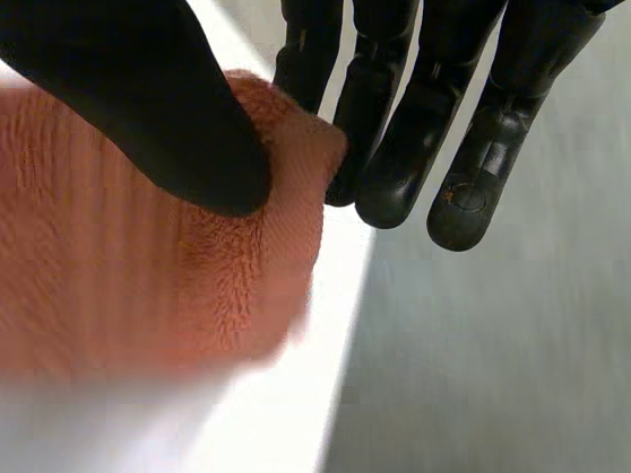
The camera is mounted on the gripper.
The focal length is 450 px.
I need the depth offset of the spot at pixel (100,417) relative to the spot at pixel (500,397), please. -54.8 cm.
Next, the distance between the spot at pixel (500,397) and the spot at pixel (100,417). 70.9 cm.
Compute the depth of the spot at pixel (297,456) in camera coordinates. 28.7 cm.
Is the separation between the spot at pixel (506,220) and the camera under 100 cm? Yes.
